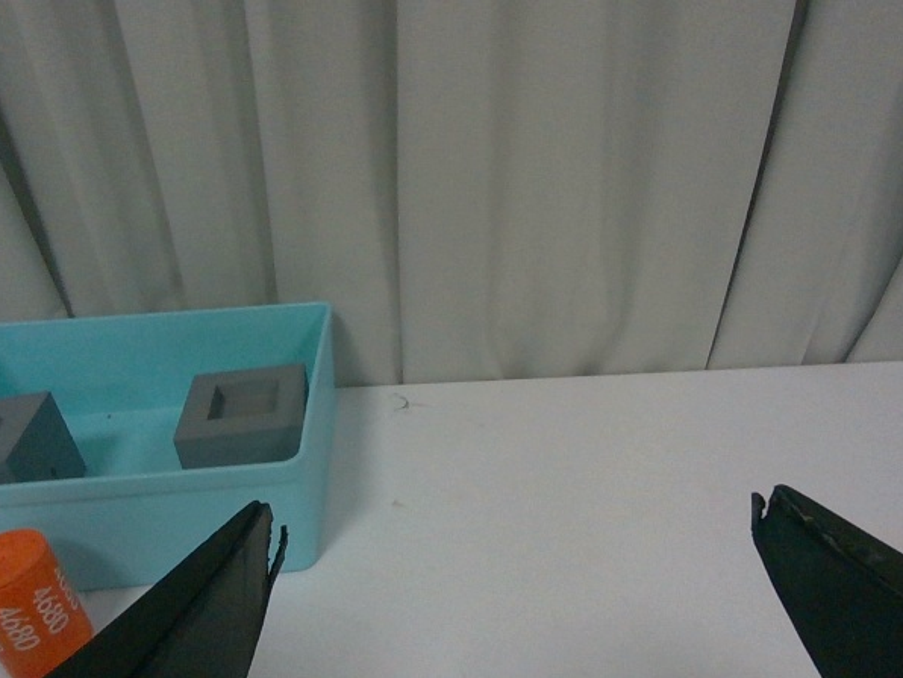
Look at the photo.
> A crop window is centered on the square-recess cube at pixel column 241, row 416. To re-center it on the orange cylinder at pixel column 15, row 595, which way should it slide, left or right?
left
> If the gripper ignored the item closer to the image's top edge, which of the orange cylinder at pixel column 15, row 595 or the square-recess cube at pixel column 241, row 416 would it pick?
the orange cylinder
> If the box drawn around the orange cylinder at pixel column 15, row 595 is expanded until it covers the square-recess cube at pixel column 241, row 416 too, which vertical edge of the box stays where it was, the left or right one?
left
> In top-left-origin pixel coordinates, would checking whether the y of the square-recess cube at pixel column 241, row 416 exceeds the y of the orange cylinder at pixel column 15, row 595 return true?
no
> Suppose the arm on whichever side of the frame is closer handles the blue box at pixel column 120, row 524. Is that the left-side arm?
yes
